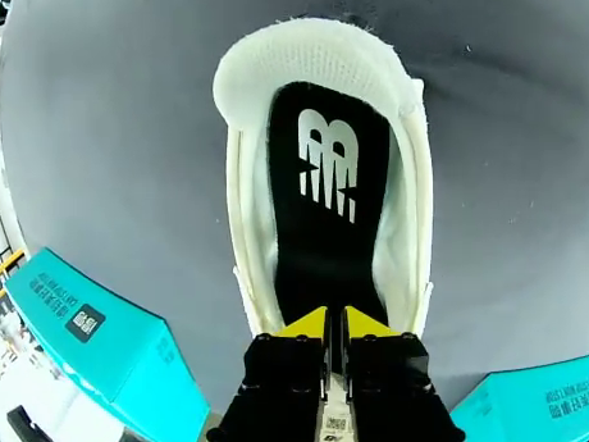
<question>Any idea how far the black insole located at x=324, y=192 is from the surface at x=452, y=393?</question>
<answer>It's about 33.9 cm.</answer>
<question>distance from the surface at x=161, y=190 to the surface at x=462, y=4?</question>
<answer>Best guess: 26.5 cm.</answer>
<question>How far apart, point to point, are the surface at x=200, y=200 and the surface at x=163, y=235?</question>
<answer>roughly 6.6 cm</answer>
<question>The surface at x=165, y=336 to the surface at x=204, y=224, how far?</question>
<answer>About 20.0 cm.</answer>
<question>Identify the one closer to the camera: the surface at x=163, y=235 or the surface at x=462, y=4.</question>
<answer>Should be the surface at x=462, y=4.</answer>
